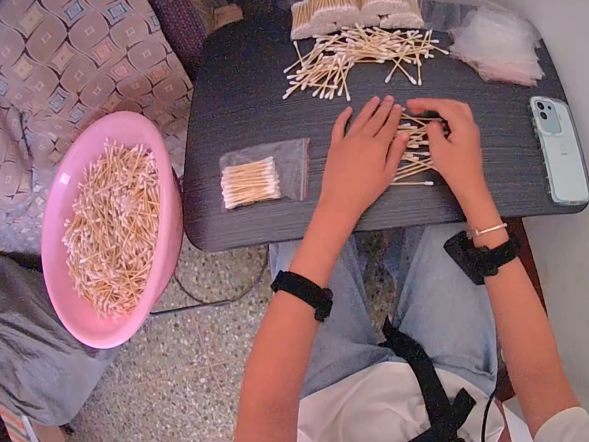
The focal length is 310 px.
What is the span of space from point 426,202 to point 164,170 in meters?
0.333

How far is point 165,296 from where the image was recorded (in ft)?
3.033

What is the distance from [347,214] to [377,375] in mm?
225

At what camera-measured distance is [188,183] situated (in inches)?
16.25

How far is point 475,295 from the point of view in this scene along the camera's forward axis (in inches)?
13.67

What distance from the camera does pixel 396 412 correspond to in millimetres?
314

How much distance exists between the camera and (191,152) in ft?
1.363

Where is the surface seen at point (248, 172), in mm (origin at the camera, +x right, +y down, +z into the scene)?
(-58, -59, 373)

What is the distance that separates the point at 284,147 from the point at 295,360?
0.800ft

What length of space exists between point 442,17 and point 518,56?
0.135m

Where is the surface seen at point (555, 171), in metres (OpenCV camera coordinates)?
(0.337, -0.081, 0.298)

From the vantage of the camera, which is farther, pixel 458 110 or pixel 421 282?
pixel 421 282

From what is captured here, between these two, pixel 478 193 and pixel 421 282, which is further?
pixel 421 282

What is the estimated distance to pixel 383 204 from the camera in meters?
0.356

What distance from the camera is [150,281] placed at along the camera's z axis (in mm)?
348

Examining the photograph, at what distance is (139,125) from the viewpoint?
0.414 m

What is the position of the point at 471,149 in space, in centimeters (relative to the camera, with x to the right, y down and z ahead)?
(18.7, -8.4, 29.0)

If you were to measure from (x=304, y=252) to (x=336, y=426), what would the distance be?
0.752 ft

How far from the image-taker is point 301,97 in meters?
0.391

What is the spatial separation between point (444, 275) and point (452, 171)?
148 millimetres
